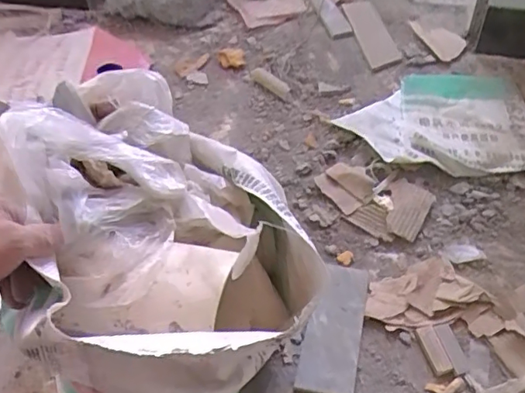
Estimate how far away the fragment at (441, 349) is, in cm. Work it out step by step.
Opposite edges: (430, 325), (456, 375)
True size ≈ 6.5 cm
Apparent size = √((456 - 430)² + (375 - 325)²) = 56 px
Focal length ≈ 550 px
Distance = focal length · true size / apparent size = 550 · 6.5 / 56 = 63.8 cm
